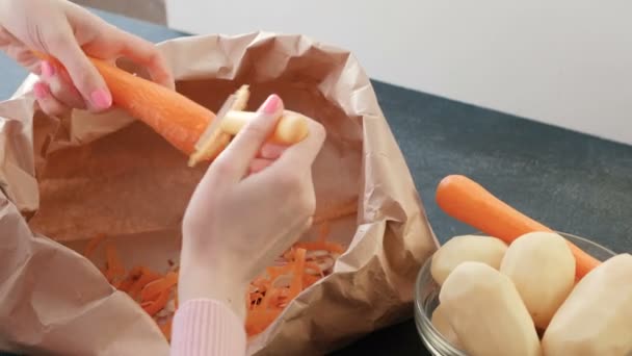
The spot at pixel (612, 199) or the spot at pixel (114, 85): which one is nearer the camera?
spot at pixel (114, 85)

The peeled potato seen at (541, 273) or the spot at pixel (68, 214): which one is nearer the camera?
peeled potato seen at (541, 273)

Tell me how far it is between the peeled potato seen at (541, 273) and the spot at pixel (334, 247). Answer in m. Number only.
0.31

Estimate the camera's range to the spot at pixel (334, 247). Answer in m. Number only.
1.32

